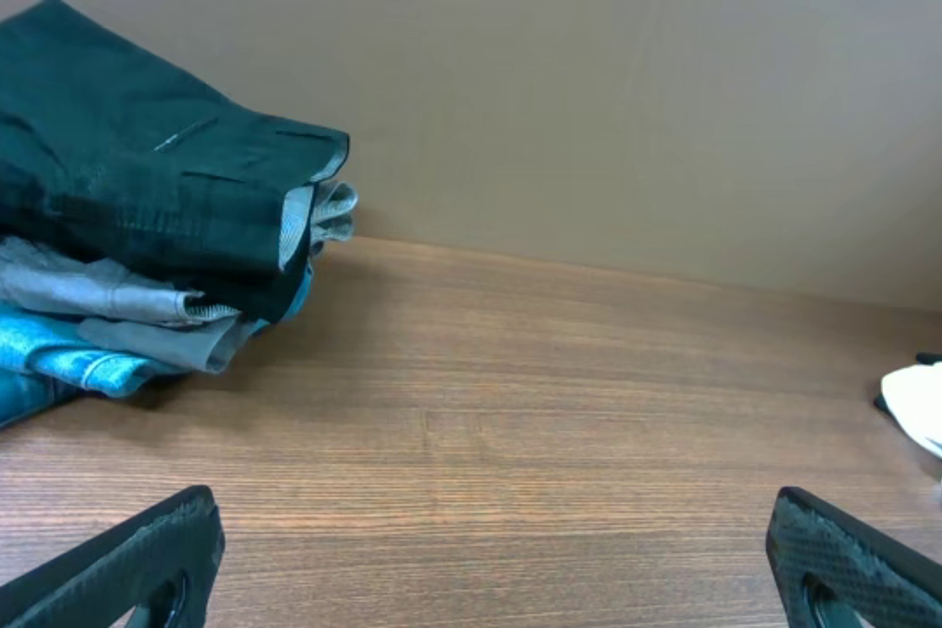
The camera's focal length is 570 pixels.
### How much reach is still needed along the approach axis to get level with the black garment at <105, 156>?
22.3 cm.

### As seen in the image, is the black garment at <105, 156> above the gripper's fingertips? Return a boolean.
True.

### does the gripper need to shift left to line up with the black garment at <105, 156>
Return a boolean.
true

